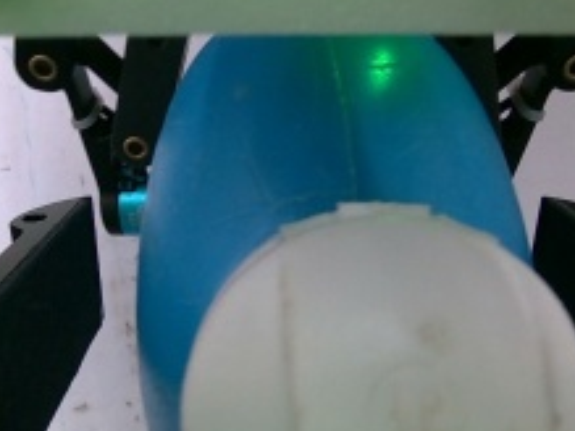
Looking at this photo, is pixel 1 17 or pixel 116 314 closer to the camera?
pixel 1 17

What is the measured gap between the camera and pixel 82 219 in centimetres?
10.1

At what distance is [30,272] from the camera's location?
0.079 m

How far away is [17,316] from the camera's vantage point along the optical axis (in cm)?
7.5

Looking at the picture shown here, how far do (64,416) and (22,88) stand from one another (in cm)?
16.7

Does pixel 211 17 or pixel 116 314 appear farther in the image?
pixel 116 314

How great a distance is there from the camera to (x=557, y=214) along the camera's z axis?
4.05 inches

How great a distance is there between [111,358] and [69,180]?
0.092 m

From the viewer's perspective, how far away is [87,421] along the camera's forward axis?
0.275 meters

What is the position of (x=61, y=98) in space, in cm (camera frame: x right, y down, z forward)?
(-11.5, -5.9, 28.4)

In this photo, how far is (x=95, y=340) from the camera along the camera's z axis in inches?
10.92

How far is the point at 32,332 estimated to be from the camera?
80 mm

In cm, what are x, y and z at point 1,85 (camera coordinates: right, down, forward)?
(-14.7, -6.7, 28.5)

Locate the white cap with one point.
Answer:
(382, 369)

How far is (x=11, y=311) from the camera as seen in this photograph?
0.074 m

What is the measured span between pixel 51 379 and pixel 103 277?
203 millimetres

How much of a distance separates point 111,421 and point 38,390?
214 millimetres
